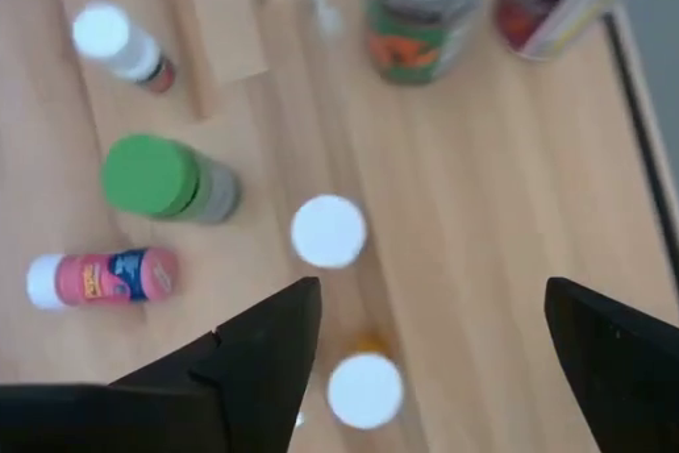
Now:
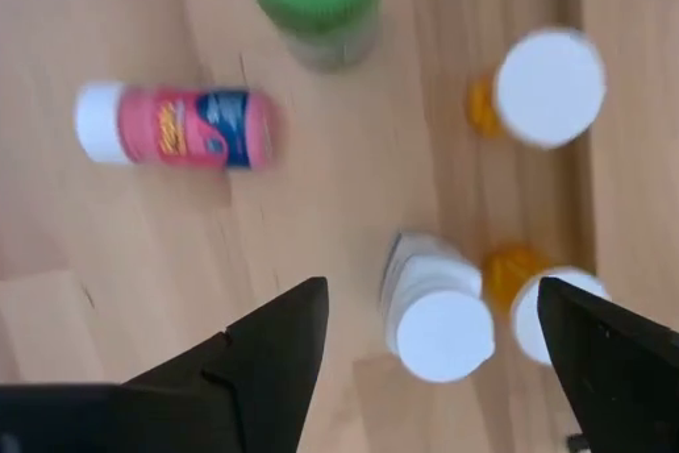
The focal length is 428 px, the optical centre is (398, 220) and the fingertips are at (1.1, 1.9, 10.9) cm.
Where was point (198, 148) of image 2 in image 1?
[109, 292]
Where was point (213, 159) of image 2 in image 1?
[121, 298]
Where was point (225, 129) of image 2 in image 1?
[126, 277]
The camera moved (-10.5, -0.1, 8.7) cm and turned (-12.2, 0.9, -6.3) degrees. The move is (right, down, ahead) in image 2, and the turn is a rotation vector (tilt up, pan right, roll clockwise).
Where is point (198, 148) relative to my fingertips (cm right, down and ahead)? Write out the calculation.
In image 1: (109, 292)
Lens distortion: small
Corrected for the turn = (109, 292) rotated by (12.2, -0.9, 6.3) degrees = (99, 168)
Disparity in x = 99 - 198 = -99 px
Pixels from centre = 99 - 398 = -299 px
Depth = (focal length * move right - pixels from centre * move ahead) / disparity = (428 * (-10.5) - (-299) * 8.7) / (-99) = (-4494 - (-2601.3)) / (-99) = -1892.7 / (-99) = 19.1 cm
Right of the camera = (x - centre x) * depth / focal length = (198 - 398) * 19.1 / 428 = -8.9 cm
Down from the camera = (y - centre y) * depth / focal length = (148 - 220) * 19.1 / 428 = -3.2 cm
Offset = (right, down, depth) - fingertips = (-8.9, -3.2, 19.1) - (1.1, 1.9, 10.9) = (-10.0, -5.1, 8.2) cm
Would the fingertips close on that exact spot? no
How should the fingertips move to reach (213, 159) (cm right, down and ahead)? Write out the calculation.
In image 1: (121, 298)
Lens distortion: small
Corrected for the turn = (121, 298) rotated by (12.2, -0.9, 6.3) degrees = (112, 175)
Disparity in x = 112 - 213 = -101 px
Pixels from centre = 112 - 398 = -286 px
Depth = (focal length * move right - pixels from centre * move ahead) / disparity = (428 * (-10.5) - (-286) * 8.7) / (-101) = (-4494 - (-2488.2)) / (-101) = -2005.8 / (-101) = 19.9 cm
Right of the camera = (x - centre x) * depth / focal length = (213 - 398) * 19.9 / 428 = -8.6 cm
Down from the camera = (y - centre y) * depth / focal length = (159 - 220) * 19.9 / 428 = -2.8 cm
Offset = (right, down, depth) - fingertips = (-8.6, -2.8, 19.9) - (1.1, 1.9, 10.9) = (-9.7, -4.7, 9.0) cm
Would the fingertips close on that exact spot? no
